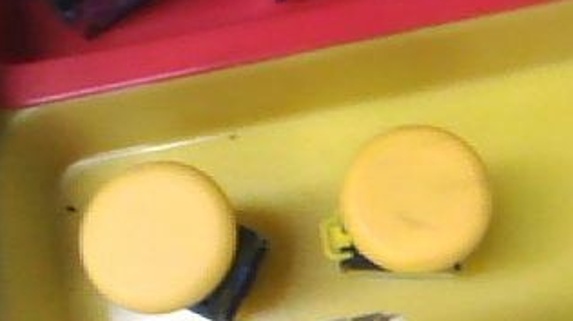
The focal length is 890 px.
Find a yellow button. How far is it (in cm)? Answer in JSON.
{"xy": [160, 223], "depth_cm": 21.7}
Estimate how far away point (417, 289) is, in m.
0.29
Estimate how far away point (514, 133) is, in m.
0.30
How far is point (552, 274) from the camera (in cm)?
28.8
